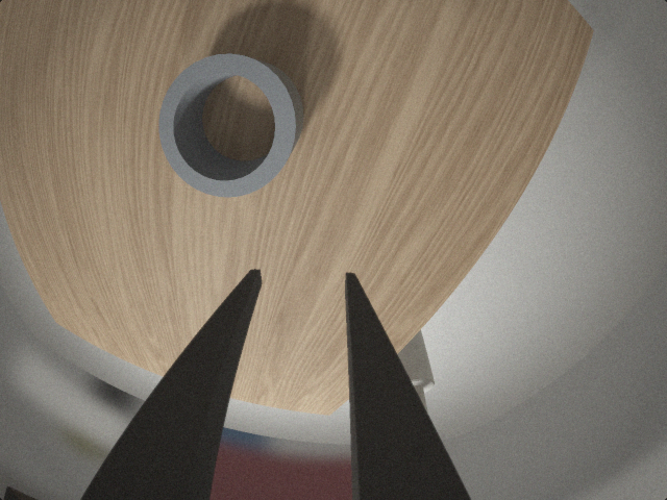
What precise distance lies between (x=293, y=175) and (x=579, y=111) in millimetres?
1379

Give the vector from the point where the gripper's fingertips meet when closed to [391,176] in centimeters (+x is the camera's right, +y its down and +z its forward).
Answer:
(6.3, -7.5, 12.3)

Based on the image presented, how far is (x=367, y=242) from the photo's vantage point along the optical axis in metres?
0.260

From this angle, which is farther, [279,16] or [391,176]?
[391,176]

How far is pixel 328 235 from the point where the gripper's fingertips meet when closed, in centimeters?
16.2

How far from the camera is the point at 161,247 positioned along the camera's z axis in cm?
26.2

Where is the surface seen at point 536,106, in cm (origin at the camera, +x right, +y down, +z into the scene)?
(19.4, -13.7, 16.6)

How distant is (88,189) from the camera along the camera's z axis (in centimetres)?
20.9

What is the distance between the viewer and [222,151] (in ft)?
0.662

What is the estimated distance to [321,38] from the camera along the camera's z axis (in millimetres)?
149

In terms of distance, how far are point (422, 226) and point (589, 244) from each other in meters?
1.826

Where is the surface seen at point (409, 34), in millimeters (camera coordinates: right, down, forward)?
(58, -166, 144)

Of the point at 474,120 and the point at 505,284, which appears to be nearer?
the point at 474,120

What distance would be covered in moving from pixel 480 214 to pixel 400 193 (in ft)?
0.310

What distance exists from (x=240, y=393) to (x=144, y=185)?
49.4cm

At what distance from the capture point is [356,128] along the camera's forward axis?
194 millimetres

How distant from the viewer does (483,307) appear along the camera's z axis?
1.405 metres

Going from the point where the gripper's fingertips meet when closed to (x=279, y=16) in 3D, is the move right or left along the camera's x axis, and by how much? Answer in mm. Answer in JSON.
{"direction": "left", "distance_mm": 29}

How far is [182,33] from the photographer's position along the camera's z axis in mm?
134

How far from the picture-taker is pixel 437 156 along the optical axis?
206 mm

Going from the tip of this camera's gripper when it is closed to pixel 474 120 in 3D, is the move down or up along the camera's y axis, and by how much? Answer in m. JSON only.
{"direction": "up", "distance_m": 0.124}

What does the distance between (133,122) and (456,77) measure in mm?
294

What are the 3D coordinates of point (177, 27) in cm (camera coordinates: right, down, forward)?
(-13.0, -18.5, 12.9)

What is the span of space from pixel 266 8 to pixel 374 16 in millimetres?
83

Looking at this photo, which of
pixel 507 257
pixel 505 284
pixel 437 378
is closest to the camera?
pixel 507 257

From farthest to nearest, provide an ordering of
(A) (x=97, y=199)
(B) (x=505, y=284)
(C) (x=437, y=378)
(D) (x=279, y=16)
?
(C) (x=437, y=378)
(B) (x=505, y=284)
(A) (x=97, y=199)
(D) (x=279, y=16)

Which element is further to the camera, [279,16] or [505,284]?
[505,284]
